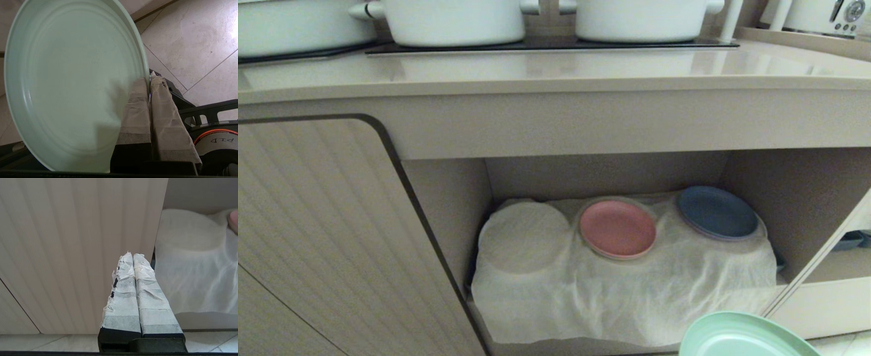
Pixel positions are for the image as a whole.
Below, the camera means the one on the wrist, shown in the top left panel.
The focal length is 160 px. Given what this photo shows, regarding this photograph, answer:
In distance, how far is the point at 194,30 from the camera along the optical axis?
61.9 cm

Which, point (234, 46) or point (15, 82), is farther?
point (234, 46)

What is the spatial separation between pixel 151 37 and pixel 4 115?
129.5 cm

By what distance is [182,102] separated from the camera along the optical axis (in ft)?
1.609

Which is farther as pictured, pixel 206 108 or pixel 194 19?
pixel 194 19

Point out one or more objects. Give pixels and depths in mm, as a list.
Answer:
- plate [69,84]: 222 mm

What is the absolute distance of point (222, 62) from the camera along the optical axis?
1.933ft

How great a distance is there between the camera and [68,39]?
204 millimetres

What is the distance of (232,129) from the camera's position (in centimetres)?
19.8

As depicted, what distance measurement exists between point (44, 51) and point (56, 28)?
35 millimetres

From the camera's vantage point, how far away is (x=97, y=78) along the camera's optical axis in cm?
20.3

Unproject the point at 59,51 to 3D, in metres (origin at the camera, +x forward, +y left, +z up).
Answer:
(0.213, 0.075, 0.049)

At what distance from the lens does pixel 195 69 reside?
640 millimetres

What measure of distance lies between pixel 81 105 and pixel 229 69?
24.11 inches

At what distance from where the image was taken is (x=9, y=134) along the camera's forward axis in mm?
1359

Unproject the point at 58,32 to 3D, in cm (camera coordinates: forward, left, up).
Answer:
(20.5, 7.3, 7.0)

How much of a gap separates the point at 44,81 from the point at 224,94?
0.648 m

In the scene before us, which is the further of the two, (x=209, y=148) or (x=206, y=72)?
(x=206, y=72)
